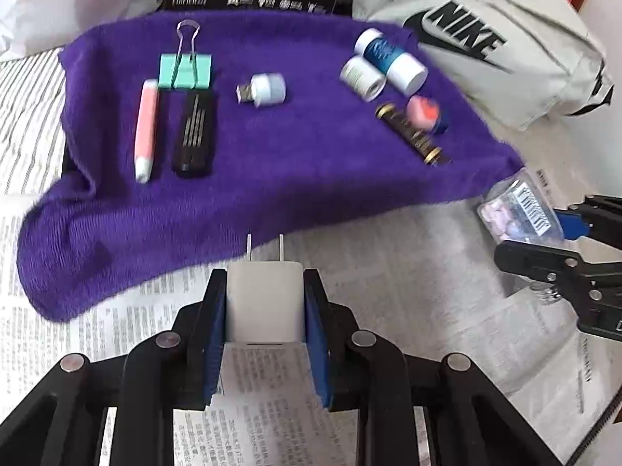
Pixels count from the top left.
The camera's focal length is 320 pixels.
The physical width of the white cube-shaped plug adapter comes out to 1.0 inches.
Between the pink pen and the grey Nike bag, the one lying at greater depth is the grey Nike bag.
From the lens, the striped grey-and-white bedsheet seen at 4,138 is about 7.7 inches away.
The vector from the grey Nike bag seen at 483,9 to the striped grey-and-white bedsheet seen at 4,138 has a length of 19.8 inches.
